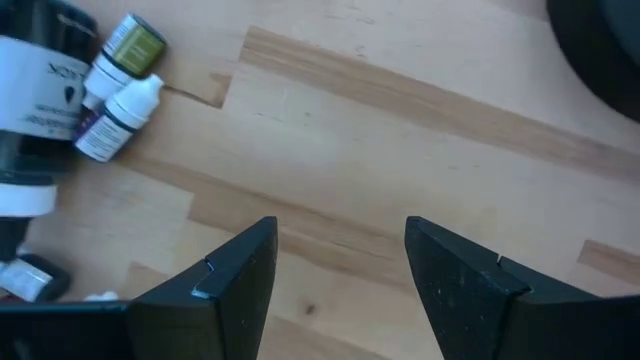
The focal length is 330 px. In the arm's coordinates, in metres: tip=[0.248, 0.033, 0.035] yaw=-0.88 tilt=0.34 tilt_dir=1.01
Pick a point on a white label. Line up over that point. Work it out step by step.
White label: pixel (43, 74)
Where the gripper would land: (352, 214)
Error right in the picture ≈ -0.129 m
Error up in the picture ≈ 0.062 m
Picture right, in the arm's axes = (cos(yaw), sin(yaw)) = (cos(-0.88), sin(-0.88)) = (0.637, -0.771)
Picture up, in the arm's axes = (-sin(yaw), cos(yaw)) = (0.771, 0.637)
Move = error right × picture right + error up × picture up = -0.129 × (0.637, -0.771) + 0.062 × (0.771, 0.637) = (-0.034, 0.139) m
New position = tip + move = (0.248, 0.033) + (-0.034, 0.139) = (0.214, 0.172) m
Length of the move = √((-0.034)² + 0.139²) = 0.143 m
Already lined up (within 0.02 m)? 0.143 ≥ 0.02, so no
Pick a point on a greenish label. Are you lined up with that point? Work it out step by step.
Greenish label: pixel (141, 48)
Where the gripper would land: (352, 214)
Error right in the picture ≈ -0.095 m
Error up in the picture ≈ 0.076 m
Picture right, in the arm's axes = (cos(yaw), sin(yaw)) = (cos(-0.88), sin(-0.88)) = (0.637, -0.771)
Picture up, in the arm's axes = (-sin(yaw), cos(yaw)) = (0.771, 0.637)
Move = error right × picture right + error up × picture up = -0.095 × (0.637, -0.771) + 0.076 × (0.771, 0.637) = (-0.002, 0.122) m
New position = tip + move = (0.248, 0.033) + (-0.002, 0.122) = (0.246, 0.155) m
Length of the move = √((-0.002)² + 0.122²) = 0.122 m
Lined up (within 0.02 m)? 0.122 ≥ 0.02, so no
